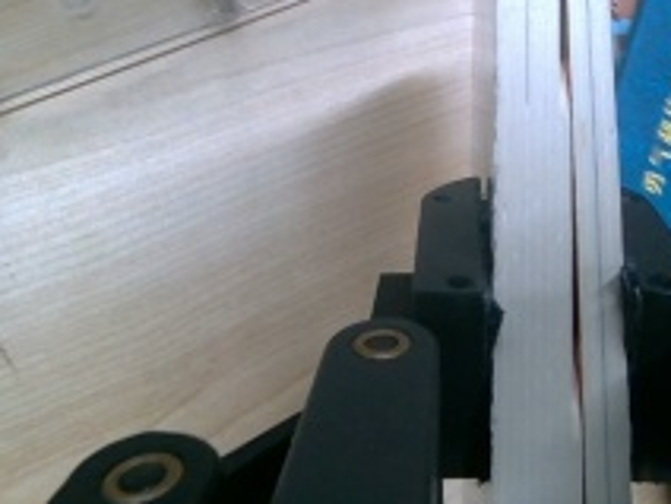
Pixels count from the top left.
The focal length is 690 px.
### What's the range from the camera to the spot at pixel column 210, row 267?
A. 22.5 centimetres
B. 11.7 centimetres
A. 22.5 centimetres

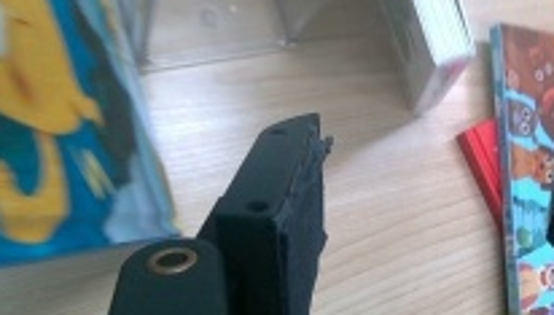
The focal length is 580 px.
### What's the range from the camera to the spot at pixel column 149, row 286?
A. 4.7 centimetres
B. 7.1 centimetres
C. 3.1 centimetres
B. 7.1 centimetres

